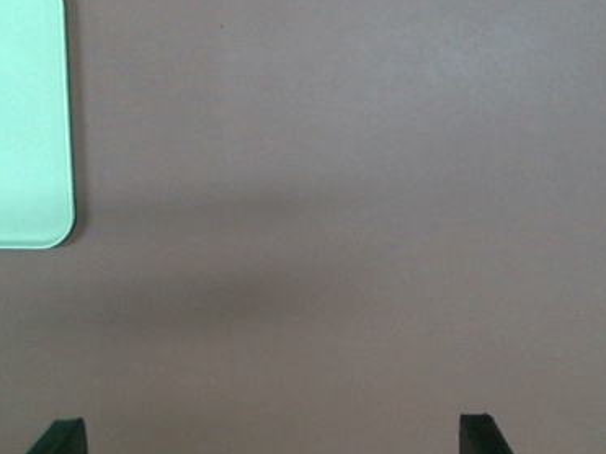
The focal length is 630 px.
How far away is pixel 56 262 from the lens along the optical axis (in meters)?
0.636

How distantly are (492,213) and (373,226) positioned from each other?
114 mm

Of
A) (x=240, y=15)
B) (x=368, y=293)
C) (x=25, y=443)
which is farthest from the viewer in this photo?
(x=25, y=443)

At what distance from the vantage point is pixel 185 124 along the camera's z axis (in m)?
0.604

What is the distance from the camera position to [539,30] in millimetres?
569

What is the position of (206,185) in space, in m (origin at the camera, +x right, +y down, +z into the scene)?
(-0.093, -0.041, 0.613)

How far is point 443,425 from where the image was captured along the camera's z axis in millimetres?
640

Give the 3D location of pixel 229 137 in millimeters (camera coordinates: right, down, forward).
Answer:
(-70, -86, 604)

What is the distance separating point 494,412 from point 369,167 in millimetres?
275

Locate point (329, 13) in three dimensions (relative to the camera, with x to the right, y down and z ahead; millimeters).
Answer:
(24, -198, 578)

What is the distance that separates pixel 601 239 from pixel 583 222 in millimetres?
24

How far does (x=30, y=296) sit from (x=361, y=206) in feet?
1.131

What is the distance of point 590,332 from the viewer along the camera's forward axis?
0.615 m

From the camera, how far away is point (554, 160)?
1.930 feet

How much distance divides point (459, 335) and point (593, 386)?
0.468ft

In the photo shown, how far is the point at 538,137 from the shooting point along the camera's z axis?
58.6cm

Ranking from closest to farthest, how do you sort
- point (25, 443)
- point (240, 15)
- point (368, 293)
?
1. point (240, 15)
2. point (368, 293)
3. point (25, 443)

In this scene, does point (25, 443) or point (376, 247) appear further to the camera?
point (25, 443)

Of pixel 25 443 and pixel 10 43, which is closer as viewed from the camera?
pixel 10 43

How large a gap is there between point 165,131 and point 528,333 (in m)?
0.404

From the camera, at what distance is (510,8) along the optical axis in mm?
567

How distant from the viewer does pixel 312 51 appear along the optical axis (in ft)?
1.919

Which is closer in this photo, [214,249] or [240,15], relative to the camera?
[240,15]
